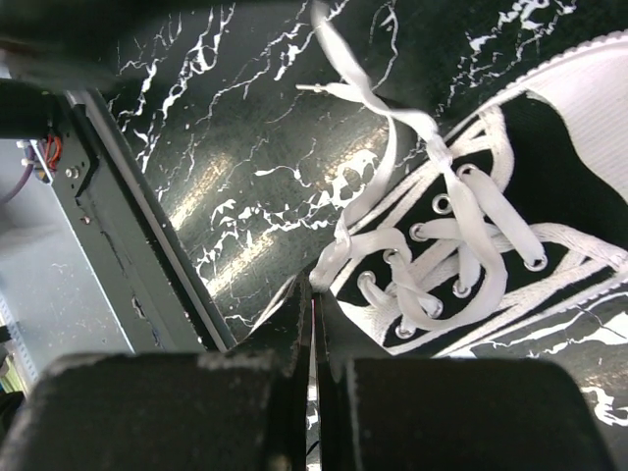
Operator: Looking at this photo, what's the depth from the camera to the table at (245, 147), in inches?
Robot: It's roughly 11 in from the lens.
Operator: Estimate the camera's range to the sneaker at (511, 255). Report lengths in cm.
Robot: Around 16 cm.
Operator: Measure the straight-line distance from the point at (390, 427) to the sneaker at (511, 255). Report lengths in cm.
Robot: Close to 15 cm.
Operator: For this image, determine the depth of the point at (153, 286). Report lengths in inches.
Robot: The point at (153, 286) sits about 15 in away.
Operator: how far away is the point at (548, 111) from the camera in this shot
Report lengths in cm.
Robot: I'd say 15 cm.
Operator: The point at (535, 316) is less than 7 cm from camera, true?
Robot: No
